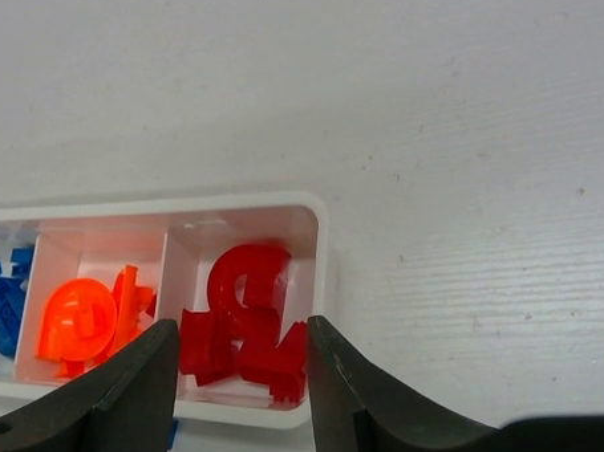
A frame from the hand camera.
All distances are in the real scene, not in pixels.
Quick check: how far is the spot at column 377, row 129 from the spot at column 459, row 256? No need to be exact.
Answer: Approximately 3 inches.
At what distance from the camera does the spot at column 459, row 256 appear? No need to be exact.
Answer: Somewhere near 10 inches.
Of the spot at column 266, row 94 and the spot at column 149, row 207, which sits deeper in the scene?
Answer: the spot at column 266, row 94
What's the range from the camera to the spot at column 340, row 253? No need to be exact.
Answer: Depth: 11 inches.
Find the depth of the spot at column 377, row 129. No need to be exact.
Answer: The camera is 12 inches from the spot at column 377, row 129.
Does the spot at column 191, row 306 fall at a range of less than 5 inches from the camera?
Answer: no
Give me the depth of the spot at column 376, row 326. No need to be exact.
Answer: Around 10 inches.
